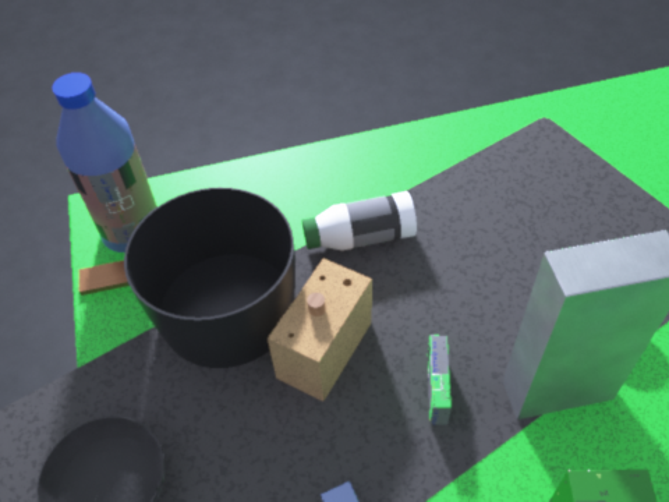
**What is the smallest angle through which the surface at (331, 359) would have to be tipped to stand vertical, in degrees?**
approximately 1 degree

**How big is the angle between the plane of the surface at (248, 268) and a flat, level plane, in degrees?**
approximately 0 degrees

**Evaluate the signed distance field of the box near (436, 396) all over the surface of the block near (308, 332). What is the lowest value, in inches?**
approximately 2in

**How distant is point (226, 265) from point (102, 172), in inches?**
approximately 6in

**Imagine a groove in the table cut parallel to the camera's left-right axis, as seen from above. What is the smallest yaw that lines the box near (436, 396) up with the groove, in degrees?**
approximately 87 degrees

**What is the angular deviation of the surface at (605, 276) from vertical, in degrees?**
approximately 90 degrees

